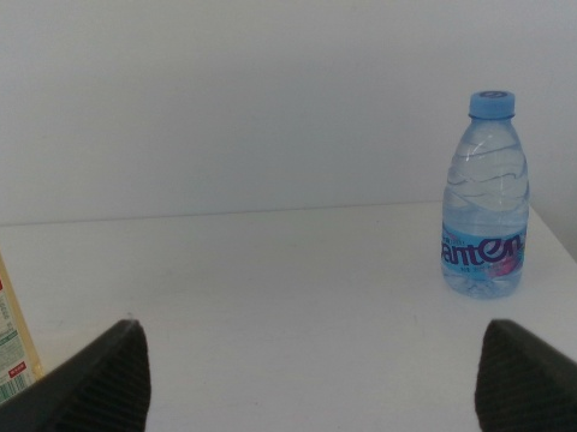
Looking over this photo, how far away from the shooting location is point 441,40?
0.552 m

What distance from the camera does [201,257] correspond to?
557mm

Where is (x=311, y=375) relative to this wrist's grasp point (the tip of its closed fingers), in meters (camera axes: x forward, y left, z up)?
(0.264, -0.012, -0.080)

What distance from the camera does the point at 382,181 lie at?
0.623m

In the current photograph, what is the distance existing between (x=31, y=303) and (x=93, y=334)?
0.093 meters

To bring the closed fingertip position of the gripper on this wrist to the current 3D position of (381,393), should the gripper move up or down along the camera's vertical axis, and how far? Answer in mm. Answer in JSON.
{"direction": "down", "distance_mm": 85}

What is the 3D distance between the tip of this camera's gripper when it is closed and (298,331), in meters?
0.316

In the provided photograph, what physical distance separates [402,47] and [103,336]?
514 mm

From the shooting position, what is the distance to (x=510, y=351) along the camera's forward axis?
0.103m

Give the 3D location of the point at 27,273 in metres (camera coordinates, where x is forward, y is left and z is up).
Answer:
(0.555, 0.269, -0.059)

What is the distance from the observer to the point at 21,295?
0.515 m

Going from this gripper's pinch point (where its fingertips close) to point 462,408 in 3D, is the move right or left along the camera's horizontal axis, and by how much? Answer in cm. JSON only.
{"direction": "right", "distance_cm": 10.4}

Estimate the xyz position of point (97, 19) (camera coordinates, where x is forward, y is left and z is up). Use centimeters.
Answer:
(55.6, 19.5, 20.1)

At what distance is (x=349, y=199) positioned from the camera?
0.634 meters

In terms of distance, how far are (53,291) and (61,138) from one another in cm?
19.0

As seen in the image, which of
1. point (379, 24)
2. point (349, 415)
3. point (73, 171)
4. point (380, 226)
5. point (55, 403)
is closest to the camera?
point (55, 403)

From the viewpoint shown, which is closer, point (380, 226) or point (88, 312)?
point (88, 312)

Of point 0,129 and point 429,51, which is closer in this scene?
point 429,51

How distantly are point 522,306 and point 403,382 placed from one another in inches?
5.33

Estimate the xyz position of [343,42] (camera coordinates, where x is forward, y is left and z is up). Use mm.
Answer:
(557, -56, 177)

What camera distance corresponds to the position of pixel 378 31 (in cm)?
55.1

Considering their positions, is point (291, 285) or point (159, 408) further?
point (291, 285)

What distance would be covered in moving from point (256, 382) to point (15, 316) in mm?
164

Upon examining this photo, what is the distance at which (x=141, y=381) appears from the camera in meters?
0.113

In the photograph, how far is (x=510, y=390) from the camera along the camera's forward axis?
0.104 meters

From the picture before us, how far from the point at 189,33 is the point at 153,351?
1.062 feet

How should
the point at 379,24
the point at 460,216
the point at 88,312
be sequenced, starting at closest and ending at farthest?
the point at 460,216
the point at 88,312
the point at 379,24
